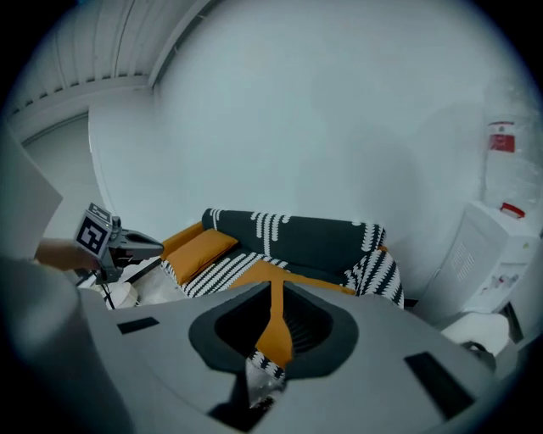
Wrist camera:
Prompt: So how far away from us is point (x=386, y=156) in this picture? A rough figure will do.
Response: 391mm

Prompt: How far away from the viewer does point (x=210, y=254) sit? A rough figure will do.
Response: 841mm

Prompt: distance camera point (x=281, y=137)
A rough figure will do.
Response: 604mm

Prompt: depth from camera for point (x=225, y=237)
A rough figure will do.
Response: 990mm

